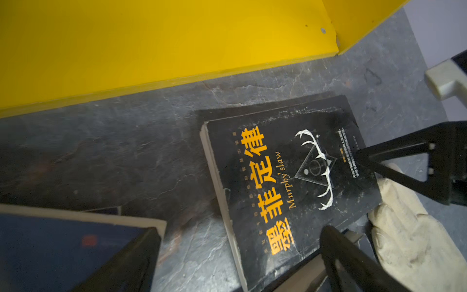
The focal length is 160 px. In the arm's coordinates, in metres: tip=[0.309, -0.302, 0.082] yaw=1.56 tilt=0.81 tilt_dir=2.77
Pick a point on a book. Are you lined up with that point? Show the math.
Book: at (292, 185)
Where the gripper would land if lowered straight down: (209, 221)
Gap right in the image ≈ 0.088 m
Gap up in the image ≈ 0.031 m
Image right, in the arm's axes = (cos(yaw), sin(yaw)) = (cos(1.56), sin(1.56)) = (0.011, 1.000)
Image up, in the arm's axes = (-sin(yaw), cos(yaw)) = (-1.000, 0.011)
Move = gap right × image right + gap up × image up = 0.088 × (0.011, 1.000) + 0.031 × (-1.000, 0.011) = (-0.030, 0.088) m
New position = tip + move = (0.309, -0.302) + (-0.030, 0.088) = (0.279, -0.214) m
Length of the move = √((-0.030)² + 0.088²) = 0.093 m
Lined up (within 0.02 m)? 0.093 ≥ 0.02, so no
